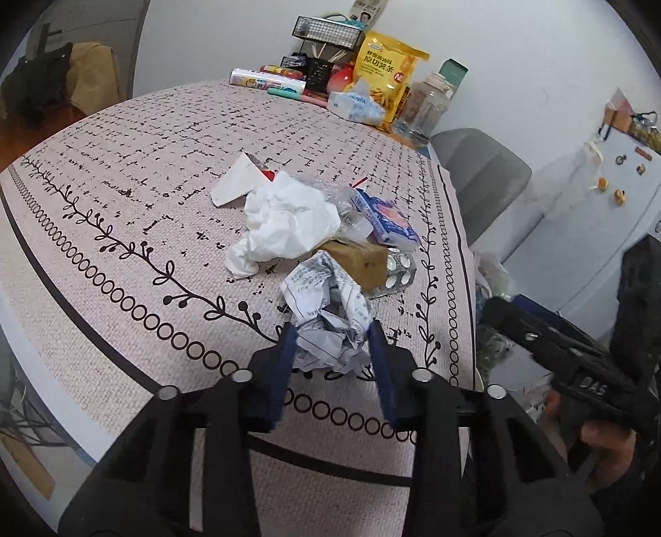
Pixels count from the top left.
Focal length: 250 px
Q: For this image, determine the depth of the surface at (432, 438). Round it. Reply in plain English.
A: From the lens, the surface at (432, 438) is about 5 centimeters away.
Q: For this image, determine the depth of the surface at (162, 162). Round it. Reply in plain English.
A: From the lens, the surface at (162, 162) is about 21 centimeters away.
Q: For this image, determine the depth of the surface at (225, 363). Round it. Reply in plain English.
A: From the lens, the surface at (225, 363) is about 12 centimeters away.
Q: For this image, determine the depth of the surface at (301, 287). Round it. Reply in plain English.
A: From the lens, the surface at (301, 287) is about 13 centimeters away.
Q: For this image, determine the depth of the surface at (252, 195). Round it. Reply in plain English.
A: From the lens, the surface at (252, 195) is about 15 centimeters away.
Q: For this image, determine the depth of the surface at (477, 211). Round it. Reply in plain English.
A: From the lens, the surface at (477, 211) is about 74 centimeters away.
